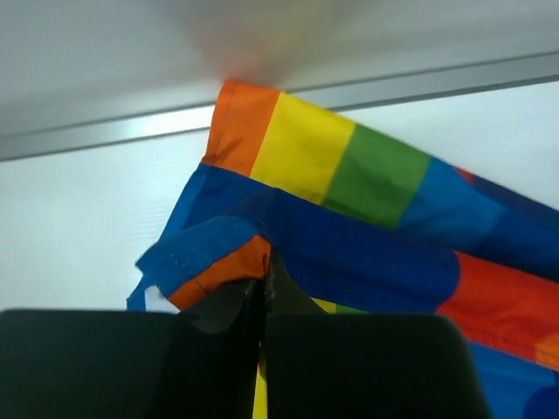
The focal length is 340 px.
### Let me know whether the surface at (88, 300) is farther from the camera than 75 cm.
no

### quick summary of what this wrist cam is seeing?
A dark gripper is pinching a corner of a multicoloured cloth lying on a white surface, with a silvery strip running across behind it.

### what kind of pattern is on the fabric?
It has bold blocks of different colours arranged in stripes.

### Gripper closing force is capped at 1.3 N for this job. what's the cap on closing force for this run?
The closing force is capped at 1.3 N.

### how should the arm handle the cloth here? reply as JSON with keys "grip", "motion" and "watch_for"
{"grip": "keep the pinch firm on the bunched fabric", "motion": "lift slowly and smoothly", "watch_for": "cloth slipping out or folding over itself"}

